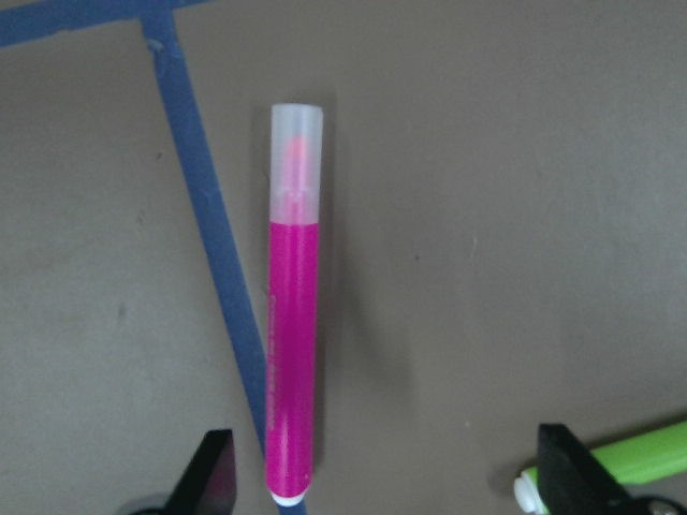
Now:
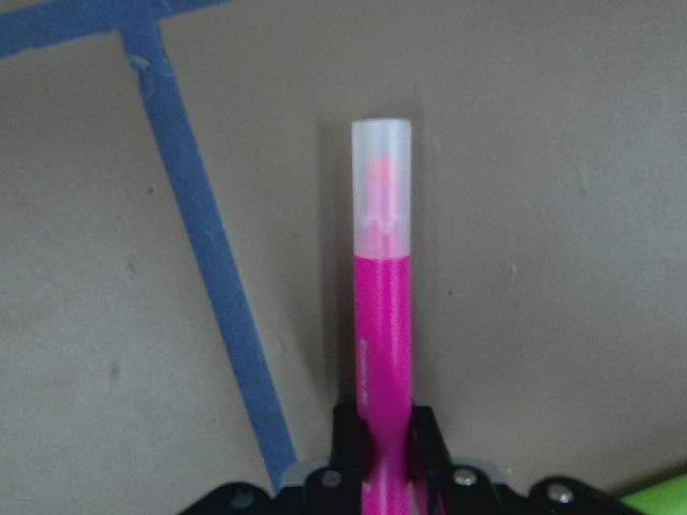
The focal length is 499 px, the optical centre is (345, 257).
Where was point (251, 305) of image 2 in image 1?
[241, 259]
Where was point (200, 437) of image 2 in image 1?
[192, 374]
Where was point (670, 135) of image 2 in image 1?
[619, 126]
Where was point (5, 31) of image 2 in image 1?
[45, 15]
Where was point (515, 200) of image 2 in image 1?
[477, 178]
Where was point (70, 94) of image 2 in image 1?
[95, 70]
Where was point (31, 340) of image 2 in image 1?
[52, 280]
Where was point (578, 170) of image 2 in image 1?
[534, 154]
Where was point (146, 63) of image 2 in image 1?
[160, 46]
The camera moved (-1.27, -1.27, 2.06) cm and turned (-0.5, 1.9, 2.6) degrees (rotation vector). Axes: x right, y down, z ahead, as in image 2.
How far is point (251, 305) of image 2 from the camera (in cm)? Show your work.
Same point in image 1: (241, 259)
Lens distortion: small
With the camera's turn undone = (241, 259) rotated by (0.5, -1.9, -2.6) degrees = (224, 260)
Parallax in y = 260 - 305 = -45 px
Pixels from centre = 260 - 257 = 3 px
Depth = (focal length · move down - pixels from centre · move ahead) / parallax = (499 · (-1.27) - 3 · 2.06) / (-45) = (-633.73 - 6.18) / (-45) = -639.91 / (-45) = 14.2 cm
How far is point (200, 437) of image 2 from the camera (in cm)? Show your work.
Same point in image 1: (192, 374)
Lens distortion: small
With the camera's turn undone = (192, 374) rotated by (0.5, -1.9, -2.6) degrees = (179, 378)
Parallax in y = 378 - 437 = -59 px
Pixels from centre = 378 - 257 = 121 px
Depth = (focal length · move down - pixels from centre · move ahead) / parallax = (499 · (-1.27) - 121 · 2.06) / (-59) = (-633.73 - 249.26) / (-59) = -882.99 / (-59) = 15.0 cm
